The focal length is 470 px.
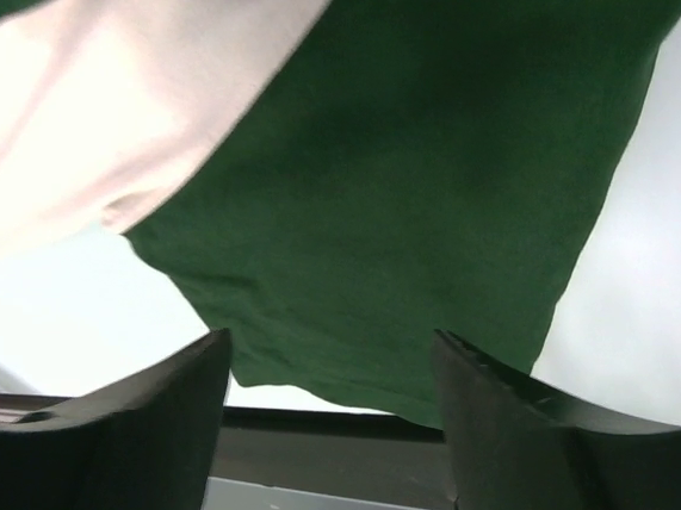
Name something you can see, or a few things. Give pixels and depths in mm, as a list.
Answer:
- dark green sleeve (422, 153): 171 mm

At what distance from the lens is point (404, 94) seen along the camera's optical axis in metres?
0.161

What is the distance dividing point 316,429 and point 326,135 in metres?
0.266

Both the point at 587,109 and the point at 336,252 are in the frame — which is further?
the point at 336,252

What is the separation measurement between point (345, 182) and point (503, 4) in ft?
0.277

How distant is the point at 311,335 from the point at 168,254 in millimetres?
92

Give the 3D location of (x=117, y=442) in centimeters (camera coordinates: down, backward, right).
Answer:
(2.9, -6.9, -3.5)

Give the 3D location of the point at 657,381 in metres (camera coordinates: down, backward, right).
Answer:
(0.064, -0.233, 0.161)

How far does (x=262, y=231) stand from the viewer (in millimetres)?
216

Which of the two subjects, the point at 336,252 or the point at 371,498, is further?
the point at 371,498

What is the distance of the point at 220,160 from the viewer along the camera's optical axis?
0.196 meters

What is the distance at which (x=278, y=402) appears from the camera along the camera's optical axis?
14.31 inches

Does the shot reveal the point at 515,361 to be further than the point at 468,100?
Yes

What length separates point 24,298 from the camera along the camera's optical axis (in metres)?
0.386

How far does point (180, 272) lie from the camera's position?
245 millimetres

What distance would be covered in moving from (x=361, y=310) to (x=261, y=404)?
0.183 meters

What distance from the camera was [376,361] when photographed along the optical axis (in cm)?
26.9

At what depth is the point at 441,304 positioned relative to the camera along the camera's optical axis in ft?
0.721
